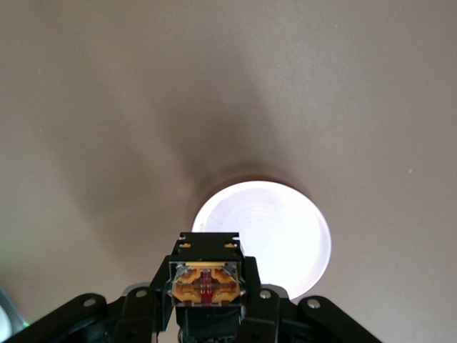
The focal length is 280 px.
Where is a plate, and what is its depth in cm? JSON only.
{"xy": [275, 231], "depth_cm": 37.1}
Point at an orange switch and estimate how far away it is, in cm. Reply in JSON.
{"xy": [206, 280], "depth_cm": 12.9}
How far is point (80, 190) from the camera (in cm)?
39.9
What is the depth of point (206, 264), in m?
0.130
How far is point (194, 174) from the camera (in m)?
0.369
